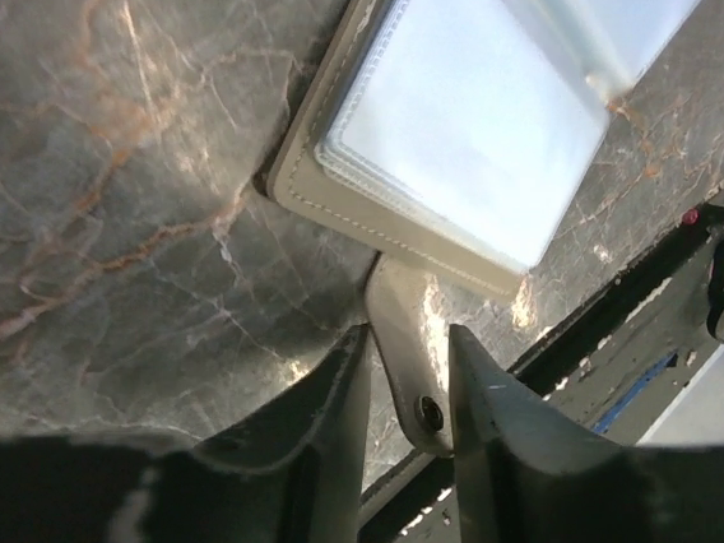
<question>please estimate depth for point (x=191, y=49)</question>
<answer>10.5 centimetres</answer>
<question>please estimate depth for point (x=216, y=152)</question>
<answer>11.5 centimetres</answer>
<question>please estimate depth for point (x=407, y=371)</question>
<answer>13.9 centimetres</answer>
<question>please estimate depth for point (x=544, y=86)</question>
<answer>14.8 centimetres</answer>
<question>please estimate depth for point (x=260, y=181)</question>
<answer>12.3 centimetres</answer>
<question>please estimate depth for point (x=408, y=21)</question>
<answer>11.6 centimetres</answer>
